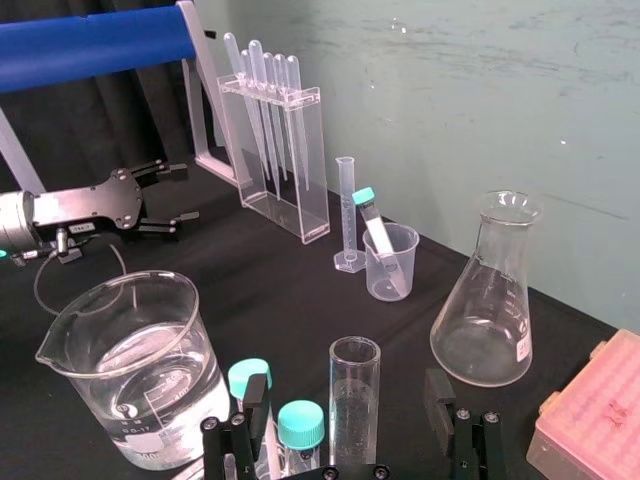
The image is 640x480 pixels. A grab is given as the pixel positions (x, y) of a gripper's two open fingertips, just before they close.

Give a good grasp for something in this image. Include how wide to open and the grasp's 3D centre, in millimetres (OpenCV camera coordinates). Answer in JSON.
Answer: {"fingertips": [[343, 219], [430, 224]], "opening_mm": 88, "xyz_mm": [62, -25, 400]}

